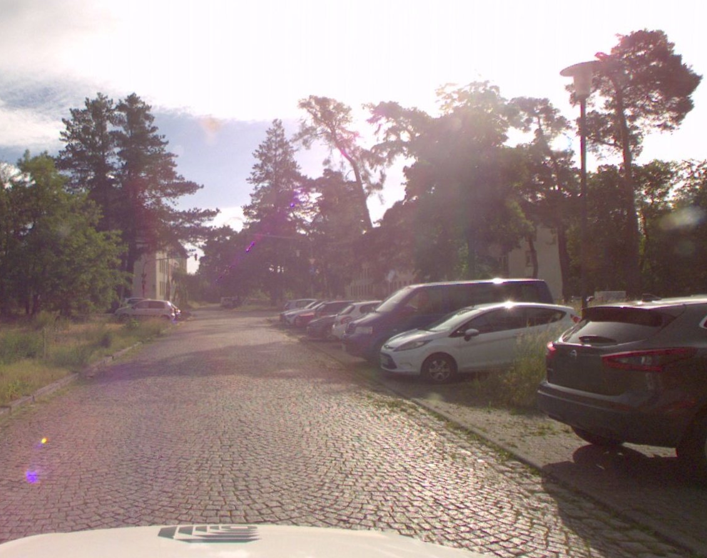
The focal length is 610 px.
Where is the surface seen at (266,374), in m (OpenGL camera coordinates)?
(-1.84, -1.91, -12.16)

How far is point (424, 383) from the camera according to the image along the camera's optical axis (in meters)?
12.1

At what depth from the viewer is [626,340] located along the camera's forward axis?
6177 millimetres

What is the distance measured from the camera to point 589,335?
21.0 feet

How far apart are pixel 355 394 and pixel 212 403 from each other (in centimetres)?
267

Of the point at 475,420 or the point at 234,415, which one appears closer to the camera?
the point at 234,415

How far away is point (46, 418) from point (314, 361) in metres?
8.74

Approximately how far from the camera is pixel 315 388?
10.7 m

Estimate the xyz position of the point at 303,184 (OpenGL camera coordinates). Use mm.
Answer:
(-7152, 12123, -79390)

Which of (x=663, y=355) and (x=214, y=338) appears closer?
(x=663, y=355)

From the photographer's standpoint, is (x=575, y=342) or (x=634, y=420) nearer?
(x=634, y=420)

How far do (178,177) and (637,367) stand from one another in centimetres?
5756

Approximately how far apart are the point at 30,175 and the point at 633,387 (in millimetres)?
37710

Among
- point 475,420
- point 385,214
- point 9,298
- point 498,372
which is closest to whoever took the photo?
point 475,420

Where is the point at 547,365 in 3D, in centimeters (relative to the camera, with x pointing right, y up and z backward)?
(191, -90, -709)

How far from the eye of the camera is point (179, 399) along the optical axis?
8.94m

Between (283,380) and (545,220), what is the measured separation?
70.7 m

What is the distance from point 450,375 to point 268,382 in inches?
138

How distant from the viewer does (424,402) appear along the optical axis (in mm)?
9807

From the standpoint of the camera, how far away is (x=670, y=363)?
19.3 feet

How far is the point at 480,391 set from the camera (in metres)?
10.7

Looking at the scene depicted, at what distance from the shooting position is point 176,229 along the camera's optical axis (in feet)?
184

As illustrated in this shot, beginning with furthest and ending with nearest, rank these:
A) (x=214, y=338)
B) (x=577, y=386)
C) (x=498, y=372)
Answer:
(x=214, y=338) → (x=498, y=372) → (x=577, y=386)
